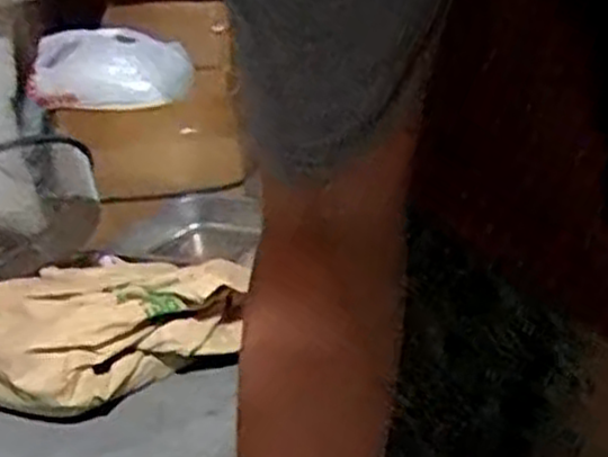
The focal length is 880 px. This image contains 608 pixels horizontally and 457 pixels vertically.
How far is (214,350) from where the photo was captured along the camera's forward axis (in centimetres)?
131.4

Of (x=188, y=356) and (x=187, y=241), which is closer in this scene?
(x=188, y=356)

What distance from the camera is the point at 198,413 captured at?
1218mm

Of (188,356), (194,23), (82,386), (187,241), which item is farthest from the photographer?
(194,23)

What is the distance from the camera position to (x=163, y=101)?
1.76m

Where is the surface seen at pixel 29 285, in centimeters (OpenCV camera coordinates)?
(-40.7, 8.4, 128.5)

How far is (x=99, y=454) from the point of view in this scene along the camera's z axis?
1174 millimetres

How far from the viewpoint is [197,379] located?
1.28 m

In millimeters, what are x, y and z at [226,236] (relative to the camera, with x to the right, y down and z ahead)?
(-145, 16, 1640)

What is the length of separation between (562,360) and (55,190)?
1.20 meters

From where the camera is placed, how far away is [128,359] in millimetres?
1222

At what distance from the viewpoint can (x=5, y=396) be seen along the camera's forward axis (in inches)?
45.97

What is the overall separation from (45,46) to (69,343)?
33.58 inches

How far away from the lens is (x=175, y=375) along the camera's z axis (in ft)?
4.22

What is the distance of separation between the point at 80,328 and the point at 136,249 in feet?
1.34

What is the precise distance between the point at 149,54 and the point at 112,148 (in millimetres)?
210

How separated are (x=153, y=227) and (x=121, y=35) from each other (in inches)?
15.40

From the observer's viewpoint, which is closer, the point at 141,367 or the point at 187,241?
the point at 141,367

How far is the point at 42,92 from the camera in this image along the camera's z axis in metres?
1.75

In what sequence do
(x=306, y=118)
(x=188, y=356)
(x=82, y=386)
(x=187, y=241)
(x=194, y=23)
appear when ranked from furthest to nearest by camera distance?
(x=194, y=23), (x=187, y=241), (x=188, y=356), (x=82, y=386), (x=306, y=118)

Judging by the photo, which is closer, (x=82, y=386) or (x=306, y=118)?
(x=306, y=118)

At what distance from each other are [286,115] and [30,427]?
40.00 inches

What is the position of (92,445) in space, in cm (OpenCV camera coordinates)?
(-29.4, 30.1, 119.3)
